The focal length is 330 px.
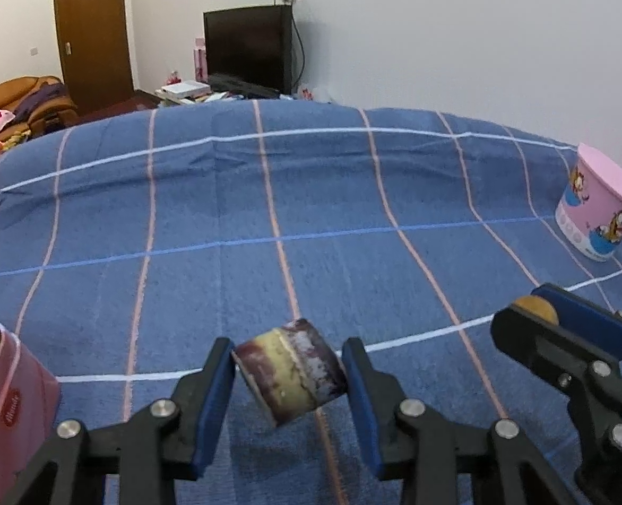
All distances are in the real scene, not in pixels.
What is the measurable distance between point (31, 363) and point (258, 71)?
5.415 ft

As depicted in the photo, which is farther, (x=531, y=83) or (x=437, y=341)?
(x=531, y=83)

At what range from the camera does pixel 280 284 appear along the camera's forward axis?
0.616 ft

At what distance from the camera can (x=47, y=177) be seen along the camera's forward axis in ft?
0.674

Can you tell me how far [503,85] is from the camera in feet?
2.534

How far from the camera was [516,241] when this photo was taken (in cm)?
23.9

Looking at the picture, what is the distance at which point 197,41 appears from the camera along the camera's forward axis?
1803 mm

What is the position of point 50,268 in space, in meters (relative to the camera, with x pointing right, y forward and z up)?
(-0.188, 0.179, -0.010)

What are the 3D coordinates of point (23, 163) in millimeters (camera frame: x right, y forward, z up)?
(-264, 203, 87)

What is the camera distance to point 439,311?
18.0 centimetres

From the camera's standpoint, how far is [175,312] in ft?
0.544

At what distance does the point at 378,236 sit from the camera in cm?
22.9

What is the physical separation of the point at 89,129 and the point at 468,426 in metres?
0.324

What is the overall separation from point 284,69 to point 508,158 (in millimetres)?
1311

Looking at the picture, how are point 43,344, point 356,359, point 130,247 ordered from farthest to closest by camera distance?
point 130,247 → point 43,344 → point 356,359

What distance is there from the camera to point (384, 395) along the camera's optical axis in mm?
84

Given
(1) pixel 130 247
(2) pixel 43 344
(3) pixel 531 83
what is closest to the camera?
(2) pixel 43 344

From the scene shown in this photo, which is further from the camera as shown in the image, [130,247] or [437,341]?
[130,247]

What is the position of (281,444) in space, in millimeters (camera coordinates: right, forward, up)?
(-12, 119, -81)

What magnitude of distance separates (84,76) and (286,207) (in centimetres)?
427.4

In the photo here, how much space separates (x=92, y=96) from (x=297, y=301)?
4.370m

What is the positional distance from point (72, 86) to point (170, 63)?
5.153 feet

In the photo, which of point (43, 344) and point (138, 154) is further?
point (138, 154)
